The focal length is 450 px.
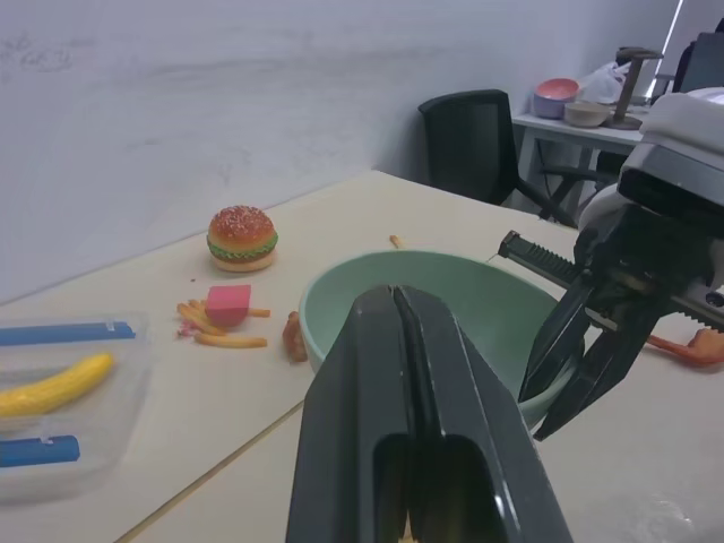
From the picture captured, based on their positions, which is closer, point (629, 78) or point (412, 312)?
point (412, 312)

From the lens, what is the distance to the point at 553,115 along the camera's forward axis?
1.16 meters

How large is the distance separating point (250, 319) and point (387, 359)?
0.47 metres

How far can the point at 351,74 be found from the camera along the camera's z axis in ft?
2.83

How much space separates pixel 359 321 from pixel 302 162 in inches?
32.25

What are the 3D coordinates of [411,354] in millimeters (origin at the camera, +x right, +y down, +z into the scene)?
(8, 12, 67)

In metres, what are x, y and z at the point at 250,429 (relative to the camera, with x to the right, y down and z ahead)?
(-0.095, 0.134, 0.383)

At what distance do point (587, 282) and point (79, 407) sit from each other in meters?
0.42

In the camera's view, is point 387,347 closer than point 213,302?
Yes

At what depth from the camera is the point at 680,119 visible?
0.15m

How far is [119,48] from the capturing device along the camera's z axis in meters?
0.58

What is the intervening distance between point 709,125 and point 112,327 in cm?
50.8

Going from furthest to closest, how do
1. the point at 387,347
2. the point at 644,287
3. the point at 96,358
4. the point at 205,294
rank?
the point at 205,294
the point at 96,358
the point at 644,287
the point at 387,347

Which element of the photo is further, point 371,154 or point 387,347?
point 371,154

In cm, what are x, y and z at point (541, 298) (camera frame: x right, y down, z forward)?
(9.9, 1.3, 24.2)

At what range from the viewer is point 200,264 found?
0.63 metres

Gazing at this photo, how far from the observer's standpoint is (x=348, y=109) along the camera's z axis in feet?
2.91

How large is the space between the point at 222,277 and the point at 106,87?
0.29 m

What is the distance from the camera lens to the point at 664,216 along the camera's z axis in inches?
6.63

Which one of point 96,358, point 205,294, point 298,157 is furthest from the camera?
point 298,157

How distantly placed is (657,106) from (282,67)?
0.71 meters

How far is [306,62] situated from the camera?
79.2 centimetres

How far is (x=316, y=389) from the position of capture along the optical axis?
72mm
